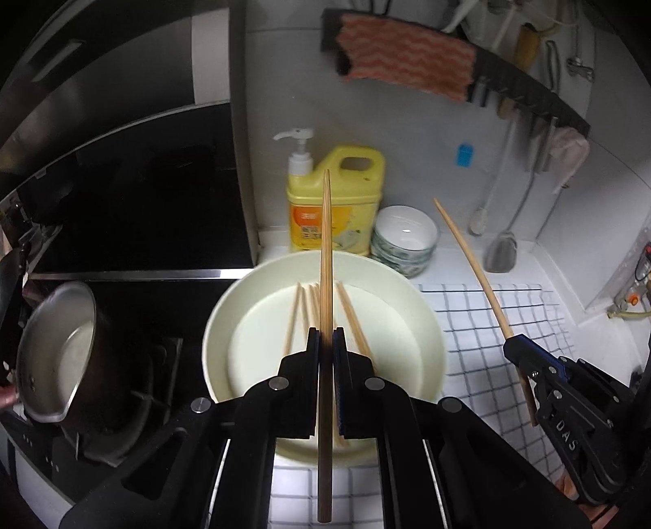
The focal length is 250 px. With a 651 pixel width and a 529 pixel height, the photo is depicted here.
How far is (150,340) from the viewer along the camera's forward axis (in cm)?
32.7

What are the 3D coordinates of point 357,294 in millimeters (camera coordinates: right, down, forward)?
(49, 34, 392)

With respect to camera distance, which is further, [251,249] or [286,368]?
[251,249]

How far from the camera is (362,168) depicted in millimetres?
367

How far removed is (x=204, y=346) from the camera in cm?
25.1

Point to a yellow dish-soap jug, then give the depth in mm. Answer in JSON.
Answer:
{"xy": [337, 204], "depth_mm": 348}

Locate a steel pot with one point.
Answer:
[56, 350]

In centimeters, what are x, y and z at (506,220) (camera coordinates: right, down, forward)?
(44.8, -12.7, 49.0)

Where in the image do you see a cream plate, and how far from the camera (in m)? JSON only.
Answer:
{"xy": [423, 326], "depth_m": 0.322}

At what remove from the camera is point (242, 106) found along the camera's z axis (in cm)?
28.6

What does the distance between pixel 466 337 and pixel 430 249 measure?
0.163 meters

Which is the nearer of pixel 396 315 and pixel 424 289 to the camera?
pixel 396 315

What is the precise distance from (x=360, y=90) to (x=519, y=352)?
385 millimetres

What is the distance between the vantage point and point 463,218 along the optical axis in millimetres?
486

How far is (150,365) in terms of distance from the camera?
255mm

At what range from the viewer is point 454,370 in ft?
1.072

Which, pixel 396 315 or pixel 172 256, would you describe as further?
pixel 172 256

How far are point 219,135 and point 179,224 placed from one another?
16.8cm

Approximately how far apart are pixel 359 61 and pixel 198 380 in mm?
467

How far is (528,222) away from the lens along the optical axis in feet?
1.633
